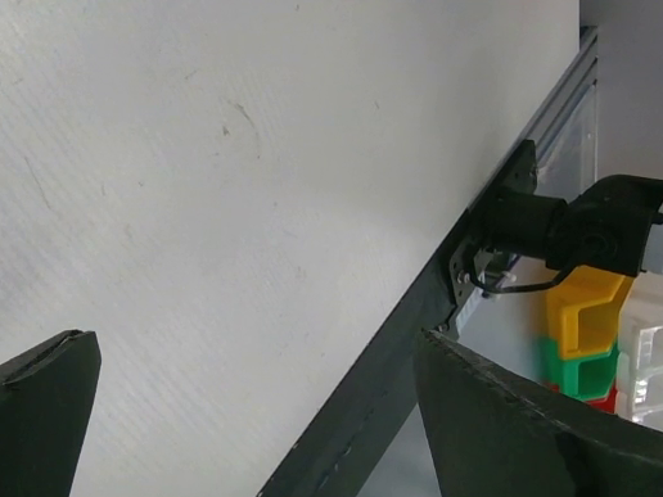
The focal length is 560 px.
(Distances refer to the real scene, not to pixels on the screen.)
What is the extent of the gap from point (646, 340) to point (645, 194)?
406mm

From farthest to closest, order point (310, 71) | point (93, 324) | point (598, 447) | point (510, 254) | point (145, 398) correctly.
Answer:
point (510, 254) → point (310, 71) → point (145, 398) → point (93, 324) → point (598, 447)

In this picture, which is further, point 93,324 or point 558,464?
point 93,324

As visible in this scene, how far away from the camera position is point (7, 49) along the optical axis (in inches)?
7.97

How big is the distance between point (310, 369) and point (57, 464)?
30.4cm

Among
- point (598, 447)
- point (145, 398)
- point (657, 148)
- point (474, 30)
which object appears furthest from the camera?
point (657, 148)

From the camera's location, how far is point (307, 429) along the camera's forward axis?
1.394ft

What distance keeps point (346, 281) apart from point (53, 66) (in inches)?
10.15

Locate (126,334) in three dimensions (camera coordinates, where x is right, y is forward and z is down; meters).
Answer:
(-0.105, 0.273, 0.044)

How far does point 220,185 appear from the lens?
30.3 cm

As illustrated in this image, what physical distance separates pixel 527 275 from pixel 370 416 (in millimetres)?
256

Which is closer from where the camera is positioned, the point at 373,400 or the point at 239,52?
the point at 239,52

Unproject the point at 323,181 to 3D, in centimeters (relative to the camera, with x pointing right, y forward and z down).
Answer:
(-0.7, 37.3, -4.4)

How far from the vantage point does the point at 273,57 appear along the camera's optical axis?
31.4cm

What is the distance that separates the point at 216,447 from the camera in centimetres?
34.6

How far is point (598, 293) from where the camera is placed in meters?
0.806

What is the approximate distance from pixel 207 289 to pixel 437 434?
0.672 ft

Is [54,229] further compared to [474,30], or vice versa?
[474,30]

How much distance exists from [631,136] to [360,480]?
59.7 cm

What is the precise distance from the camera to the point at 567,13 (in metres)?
0.640

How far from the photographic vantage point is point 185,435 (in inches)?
12.66

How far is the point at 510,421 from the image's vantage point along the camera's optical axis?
0.095 meters

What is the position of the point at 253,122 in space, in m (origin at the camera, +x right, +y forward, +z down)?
(-0.044, 0.313, -0.070)
